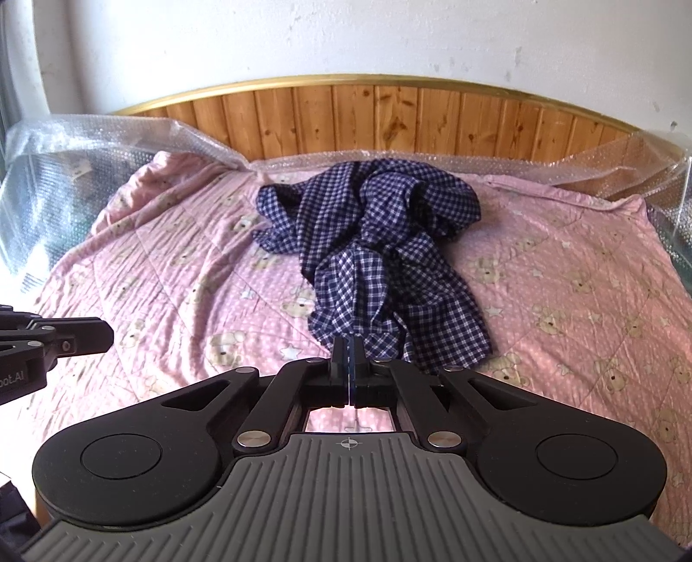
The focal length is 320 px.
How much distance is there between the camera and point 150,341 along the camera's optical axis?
1.272 feet

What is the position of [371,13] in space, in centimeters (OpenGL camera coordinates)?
(3.9, 50.9, -48.3)

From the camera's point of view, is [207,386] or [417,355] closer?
[207,386]

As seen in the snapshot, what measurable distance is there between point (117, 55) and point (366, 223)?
0.864m

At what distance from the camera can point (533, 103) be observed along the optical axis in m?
0.534

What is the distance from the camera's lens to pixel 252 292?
0.460m

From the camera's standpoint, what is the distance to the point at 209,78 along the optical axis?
0.617 m

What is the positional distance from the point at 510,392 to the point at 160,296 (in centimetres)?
51.7

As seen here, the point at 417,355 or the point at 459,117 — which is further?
the point at 459,117

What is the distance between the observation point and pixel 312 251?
1.491 feet

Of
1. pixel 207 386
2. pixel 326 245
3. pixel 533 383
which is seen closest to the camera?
pixel 207 386

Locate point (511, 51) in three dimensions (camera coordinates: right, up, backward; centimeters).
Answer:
(32.3, 44.5, -47.7)

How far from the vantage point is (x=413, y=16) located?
0.474 metres

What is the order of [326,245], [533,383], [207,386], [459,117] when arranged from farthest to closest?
[459,117] → [326,245] → [533,383] → [207,386]

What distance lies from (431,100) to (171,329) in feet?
2.088

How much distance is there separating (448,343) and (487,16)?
0.610 metres

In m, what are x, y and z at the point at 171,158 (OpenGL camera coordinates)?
(-0.428, 0.269, -0.646)

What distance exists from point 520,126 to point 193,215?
731 millimetres

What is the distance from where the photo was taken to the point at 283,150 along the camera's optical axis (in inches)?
28.51

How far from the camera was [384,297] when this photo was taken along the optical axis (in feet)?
1.139

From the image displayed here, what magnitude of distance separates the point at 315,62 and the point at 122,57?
1.894ft

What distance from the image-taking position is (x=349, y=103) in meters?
0.624

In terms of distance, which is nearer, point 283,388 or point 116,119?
point 283,388
